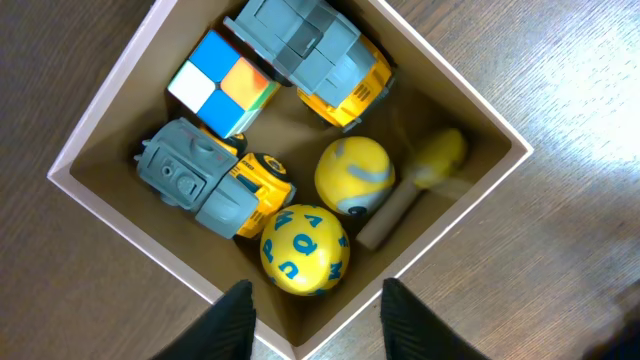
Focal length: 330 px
What's the camera's distance to the spot at pixel (601, 309)?
[A] 11.5 in [B] 42.8 in [C] 22.2 in
-> A
What's the camera's distance to the spot at pixel (495, 132)?
[A] 6.9 in [B] 13.4 in
-> A
What's the camera's distance to the spot at pixel (204, 111)?
[A] 4.2 in [B] 2.1 in [C] 17.2 in [D] 8.5 in
-> D
What's the camera's distance to the spot at pixel (130, 193)?
[A] 3.9 in [B] 8.3 in
-> B
